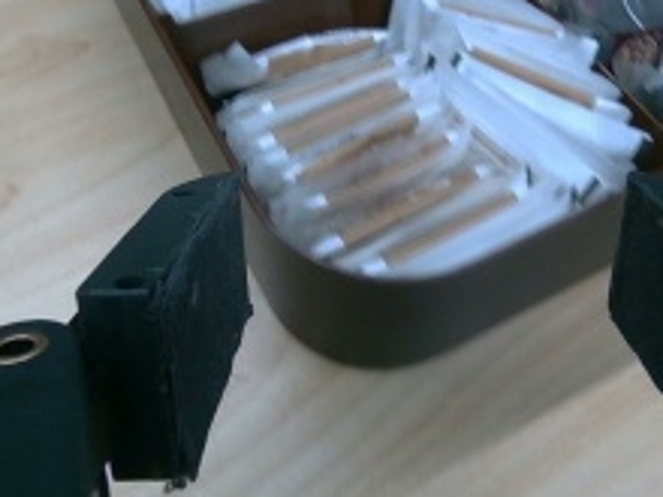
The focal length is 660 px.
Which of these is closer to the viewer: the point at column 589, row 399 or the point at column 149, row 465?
The point at column 149, row 465 is closer.

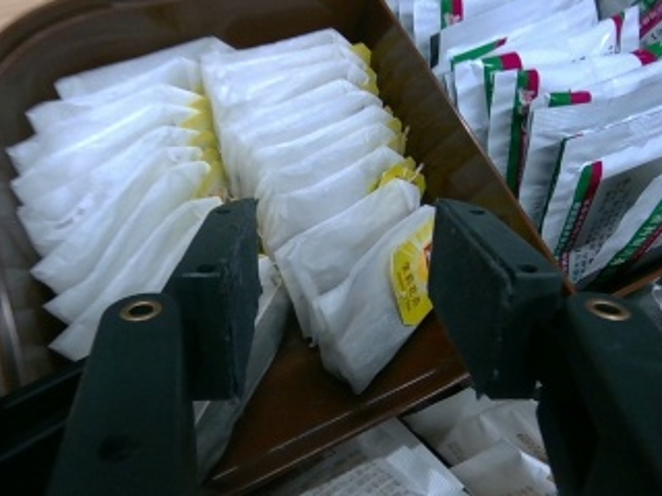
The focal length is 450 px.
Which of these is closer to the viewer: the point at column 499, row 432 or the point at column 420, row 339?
The point at column 499, row 432 is closer.

